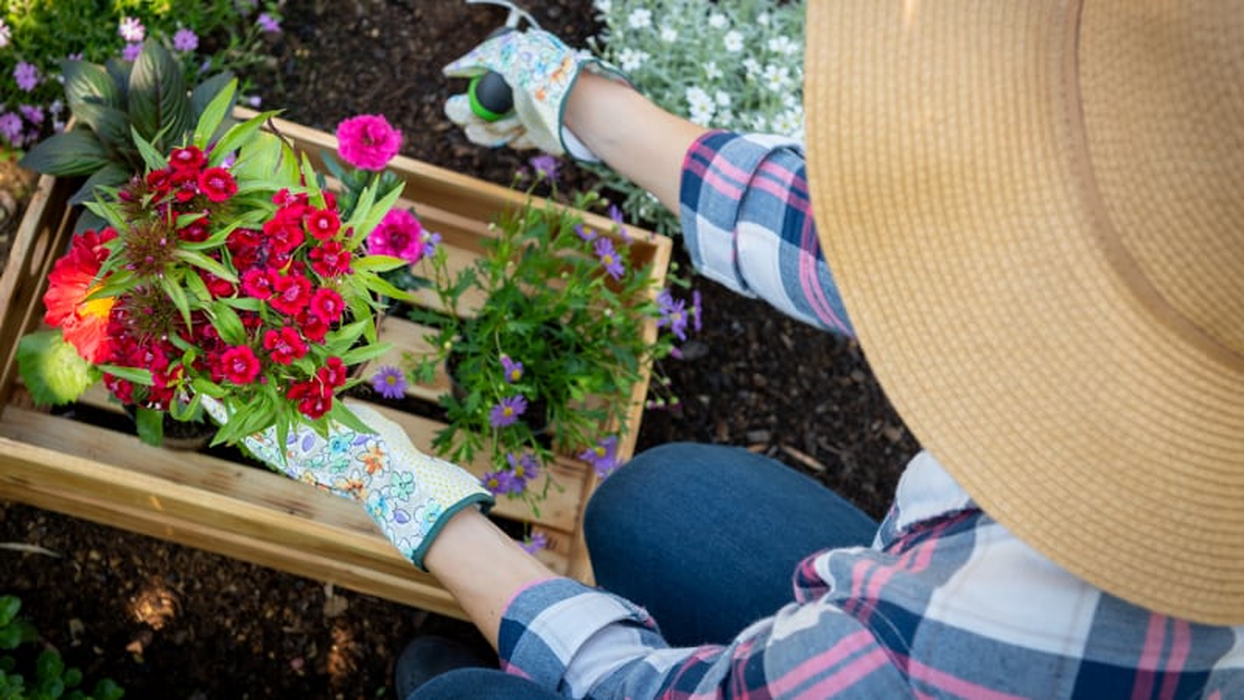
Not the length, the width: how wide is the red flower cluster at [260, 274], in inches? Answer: I'd estimate 6.2 inches.
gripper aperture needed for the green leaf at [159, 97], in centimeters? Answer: Looks like 4.3 centimeters.
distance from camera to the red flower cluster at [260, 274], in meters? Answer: Roughly 0.750 meters from the viewpoint.
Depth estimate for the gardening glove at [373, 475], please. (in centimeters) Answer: Its depth is about 88.1 centimeters.
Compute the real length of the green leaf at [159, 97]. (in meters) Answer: Roughly 0.085 meters.
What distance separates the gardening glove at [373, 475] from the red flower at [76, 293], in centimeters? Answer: Looks like 23.0 centimeters.
